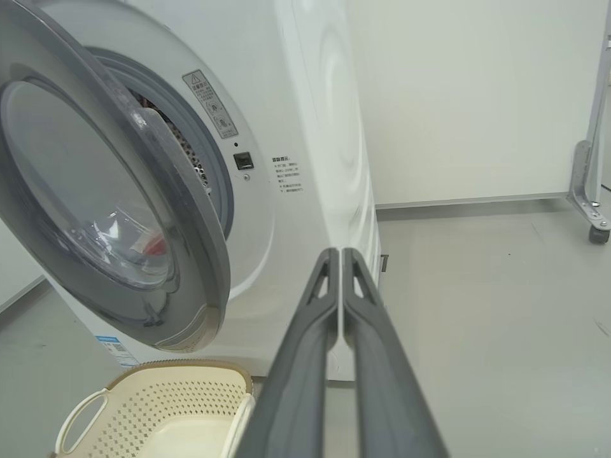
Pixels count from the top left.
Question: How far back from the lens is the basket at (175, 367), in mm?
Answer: approx. 566 millimetres

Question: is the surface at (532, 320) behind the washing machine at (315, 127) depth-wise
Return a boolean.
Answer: true

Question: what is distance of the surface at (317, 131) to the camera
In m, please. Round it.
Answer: approx. 0.38 metres

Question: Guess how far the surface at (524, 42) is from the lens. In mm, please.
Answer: approx. 718 millimetres

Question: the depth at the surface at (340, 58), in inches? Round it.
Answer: approx. 22 inches

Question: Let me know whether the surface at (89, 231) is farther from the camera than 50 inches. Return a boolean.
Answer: false

